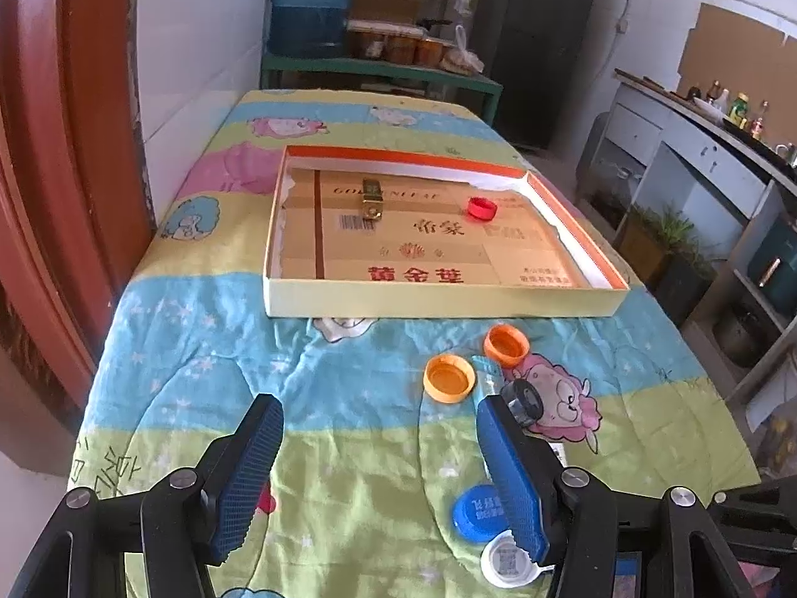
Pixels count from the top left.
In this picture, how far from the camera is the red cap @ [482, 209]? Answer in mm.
372

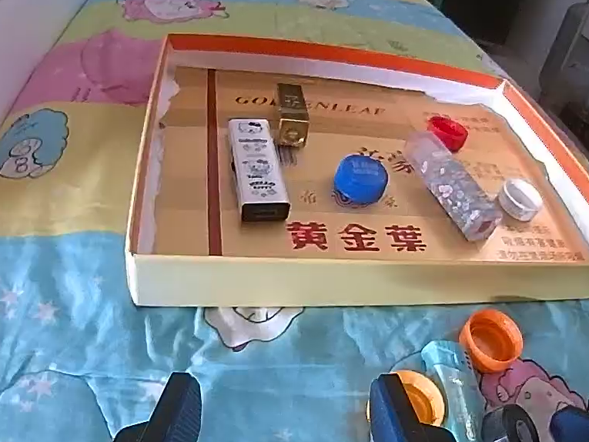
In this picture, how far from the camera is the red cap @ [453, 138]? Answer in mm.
313

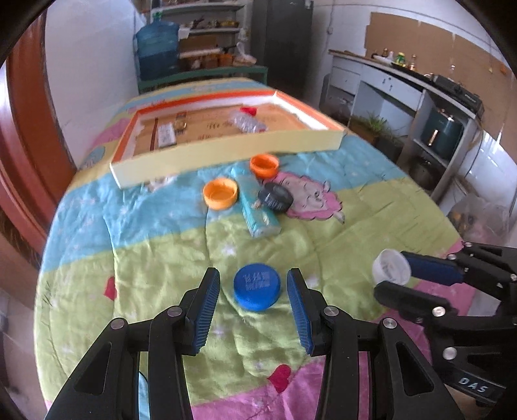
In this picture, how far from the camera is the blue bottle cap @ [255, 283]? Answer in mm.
117

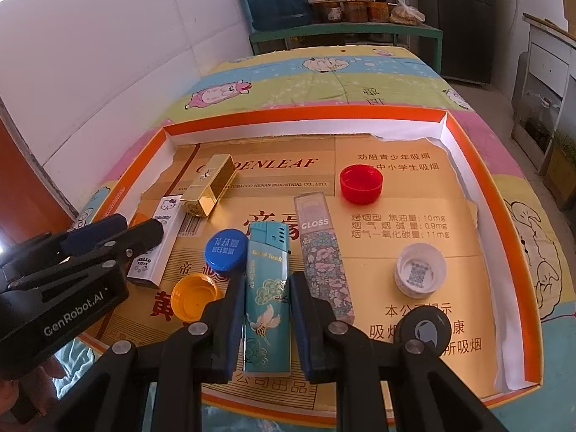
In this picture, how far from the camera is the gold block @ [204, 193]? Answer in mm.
180

